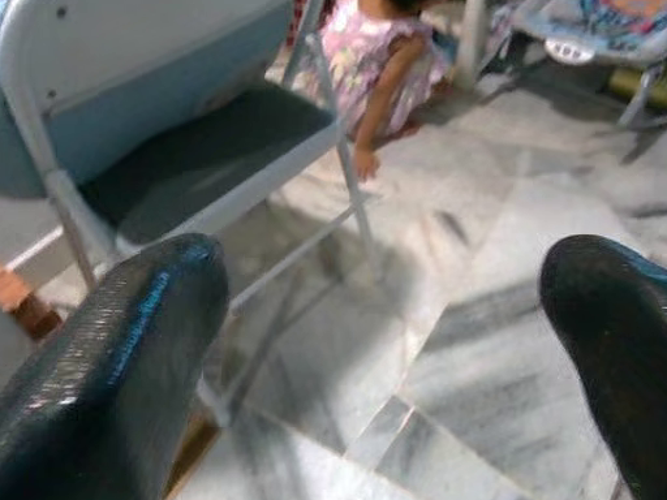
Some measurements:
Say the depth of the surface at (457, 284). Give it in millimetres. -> 1050 millimetres
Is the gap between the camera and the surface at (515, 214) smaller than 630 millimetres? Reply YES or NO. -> NO
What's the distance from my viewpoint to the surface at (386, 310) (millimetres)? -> 1025 millimetres
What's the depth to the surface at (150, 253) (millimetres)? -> 87 millimetres
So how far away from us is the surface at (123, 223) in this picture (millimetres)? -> 662 millimetres
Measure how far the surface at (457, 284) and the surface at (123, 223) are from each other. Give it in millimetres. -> 644 millimetres
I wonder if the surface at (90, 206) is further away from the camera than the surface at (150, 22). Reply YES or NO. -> YES
